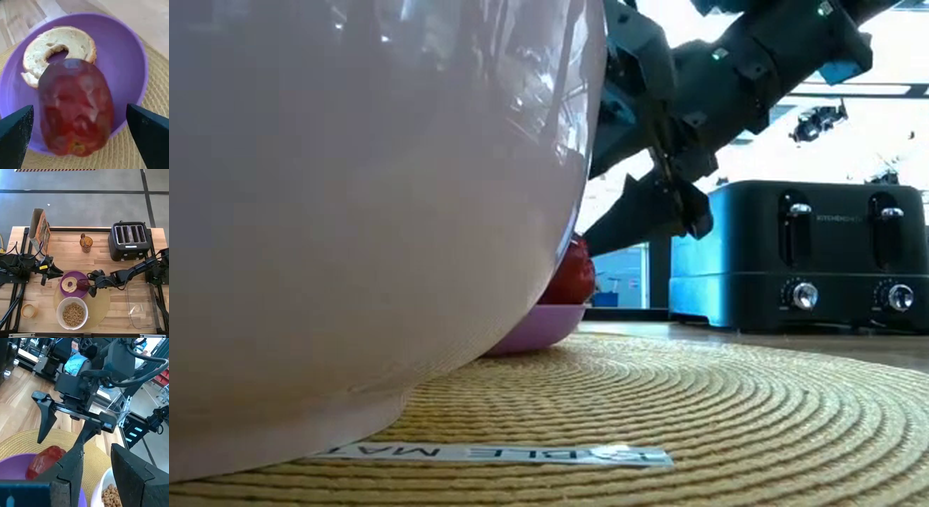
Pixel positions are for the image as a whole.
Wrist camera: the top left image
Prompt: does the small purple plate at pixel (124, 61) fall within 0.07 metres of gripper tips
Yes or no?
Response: no

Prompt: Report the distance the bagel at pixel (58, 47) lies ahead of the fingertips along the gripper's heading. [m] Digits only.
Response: 0.133

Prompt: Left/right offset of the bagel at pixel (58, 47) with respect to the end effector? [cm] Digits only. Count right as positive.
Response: -2.2

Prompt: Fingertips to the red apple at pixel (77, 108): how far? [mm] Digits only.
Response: 4

